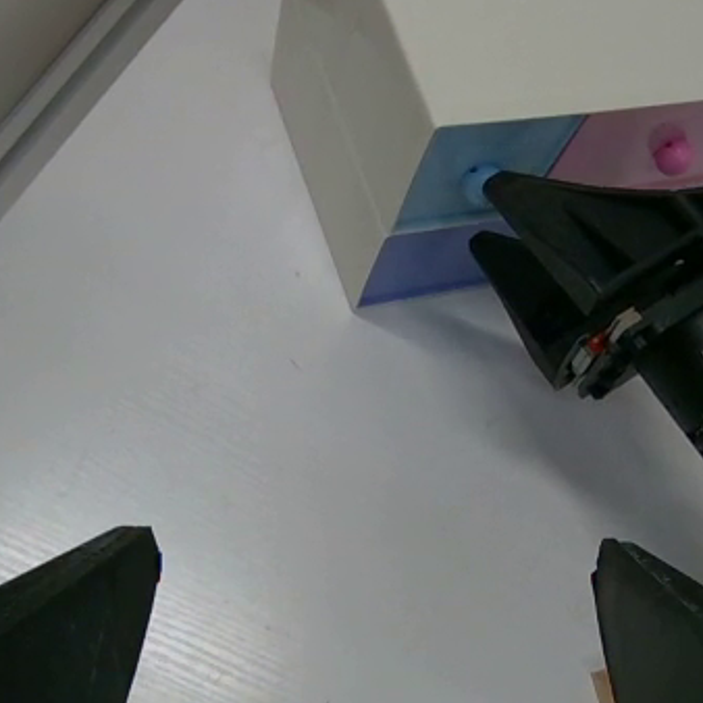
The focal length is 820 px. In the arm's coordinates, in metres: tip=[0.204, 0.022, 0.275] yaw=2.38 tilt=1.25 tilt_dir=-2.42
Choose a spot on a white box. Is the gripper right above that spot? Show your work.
White box: at (529, 63)
Going straight down, the gripper lands at: (235, 684)
Offset right in the image ≈ 0.088 m
Offset up in the image ≈ 0.247 m
Image right, in the arm's axes = (cos(yaw), sin(yaw)) = (cos(2.38), sin(2.38)) = (-0.724, 0.690)
Image up, in the arm's axes = (-sin(yaw), cos(yaw)) = (-0.690, -0.724)
Move = offset right × image right + offset up × image up = 0.088 × (-0.724, 0.690) + 0.247 × (-0.690, -0.724) = (-0.234, -0.118) m
Target = tip + move = (0.204, 0.022) + (-0.234, -0.118) = (-0.030, -0.096) m
Length of the move = √((-0.234)² + (-0.118)²) = 0.262 m
Lined up (within 0.02 m)? 0.262 ≥ 0.02, so no
